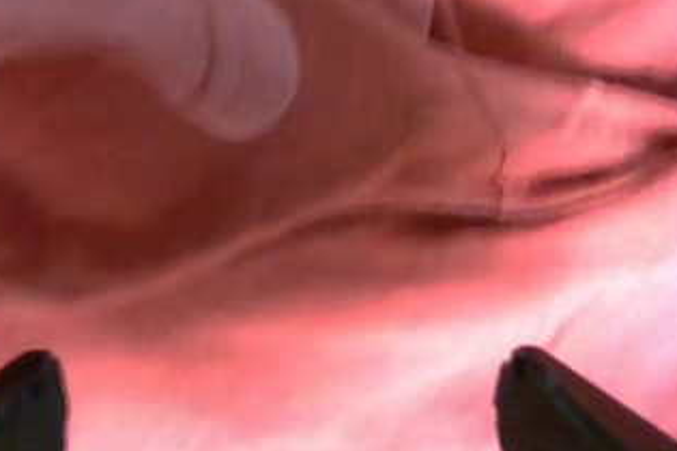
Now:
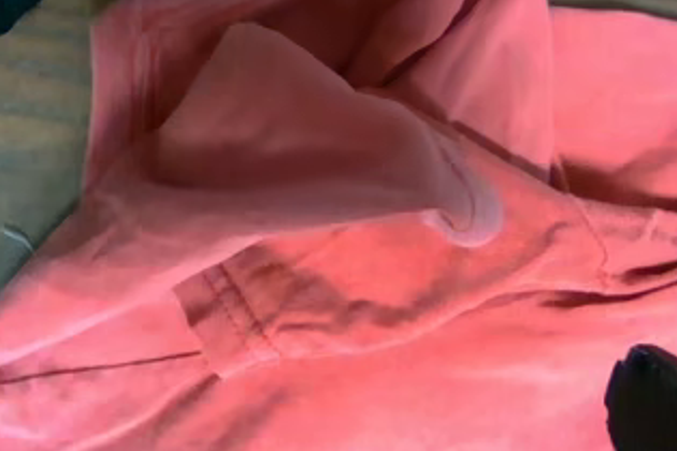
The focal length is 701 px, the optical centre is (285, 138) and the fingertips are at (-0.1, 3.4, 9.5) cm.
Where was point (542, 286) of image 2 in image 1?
[393, 204]
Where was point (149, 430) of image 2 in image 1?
out of view
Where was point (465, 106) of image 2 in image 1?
out of view
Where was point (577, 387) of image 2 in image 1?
[452, 351]
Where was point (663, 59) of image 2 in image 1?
out of view
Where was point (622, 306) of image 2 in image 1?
[528, 232]
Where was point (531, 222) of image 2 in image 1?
[382, 96]
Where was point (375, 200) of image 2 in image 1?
[28, 30]
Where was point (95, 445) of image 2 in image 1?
out of view
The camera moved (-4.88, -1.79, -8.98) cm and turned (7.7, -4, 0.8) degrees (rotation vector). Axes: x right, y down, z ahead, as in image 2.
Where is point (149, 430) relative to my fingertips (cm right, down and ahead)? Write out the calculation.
Match in image 1: out of view, so can't triangulate
Depth by eye ≈ 22.1 cm
Right of the camera = (x − centre x) × depth / focal length = (149 − 285) × 22.1 / 701 = -4.3 cm
Down from the camera = (y − centre y) × depth / focal length = (430 − 138) × 22.1 / 701 = 9.2 cm
From the fingertips = (right, down, depth) − fingertips = (-4.3, 9.2, 22.1) − (-0.1, 3.4, 9.5) = (-4.2, 5.8, 12.6) cm
Would the fingertips close on that exact spot? no
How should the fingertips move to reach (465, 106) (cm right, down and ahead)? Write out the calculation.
Match in image 1: out of view, so can't triangulate
Depth by eye ≈ 23.0 cm
Right of the camera = (x − centre x) × depth / focal length = (465 − 285) × 23.0 / 701 = 5.9 cm
Down from the camera = (y − centre y) × depth / focal length = (106 − 138) × 23.0 / 701 = -1.0 cm
From the fingertips = (right, down, depth) − fingertips = (5.9, -1.0, 23.0) − (-0.1, 3.4, 9.5) = (6.0, -4.4, 13.5) cm
Would the fingertips close on that exact spot? no
